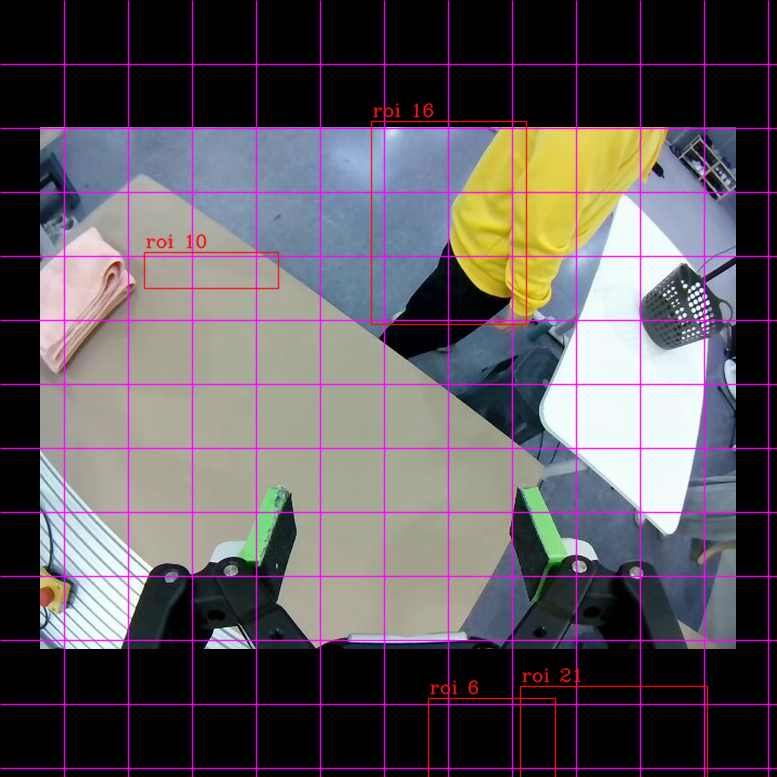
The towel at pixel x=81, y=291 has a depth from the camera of 593 millimetres.
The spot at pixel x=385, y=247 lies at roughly 1913 millimetres from the camera.
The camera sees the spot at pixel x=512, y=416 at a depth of 1443 millimetres.
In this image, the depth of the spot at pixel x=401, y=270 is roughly 1897 millimetres.
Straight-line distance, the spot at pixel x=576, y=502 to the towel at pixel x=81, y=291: 2097 millimetres.
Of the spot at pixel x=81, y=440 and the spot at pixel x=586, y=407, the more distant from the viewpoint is the spot at pixel x=586, y=407.
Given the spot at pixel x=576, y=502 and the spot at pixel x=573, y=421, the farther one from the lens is the spot at pixel x=576, y=502.
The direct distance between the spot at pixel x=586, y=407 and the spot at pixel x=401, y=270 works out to 1278 millimetres.
